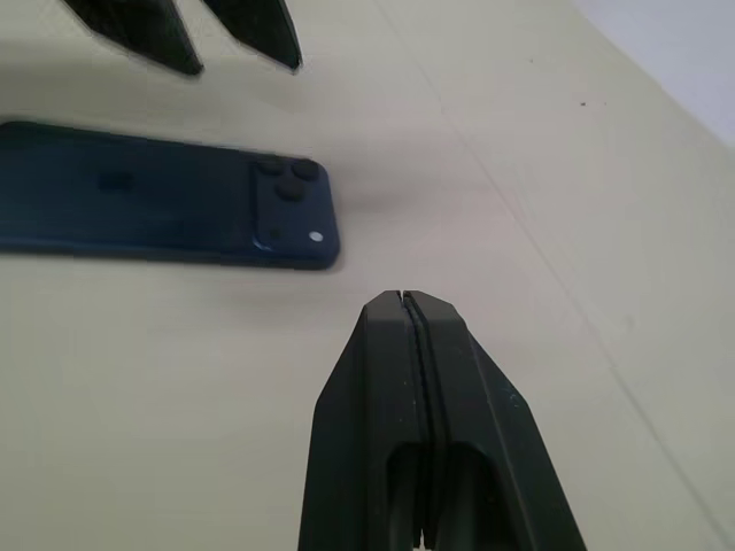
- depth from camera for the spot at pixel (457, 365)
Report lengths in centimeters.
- Around 6.7 cm.
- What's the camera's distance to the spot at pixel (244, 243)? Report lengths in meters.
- Around 0.212 m.
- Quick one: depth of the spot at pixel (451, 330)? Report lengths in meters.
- Around 0.073 m.
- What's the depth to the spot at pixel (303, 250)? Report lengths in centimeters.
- Around 21.9 cm.
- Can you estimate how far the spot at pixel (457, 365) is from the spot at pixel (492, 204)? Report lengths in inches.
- Around 9.9 in.
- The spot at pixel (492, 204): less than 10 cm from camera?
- No.
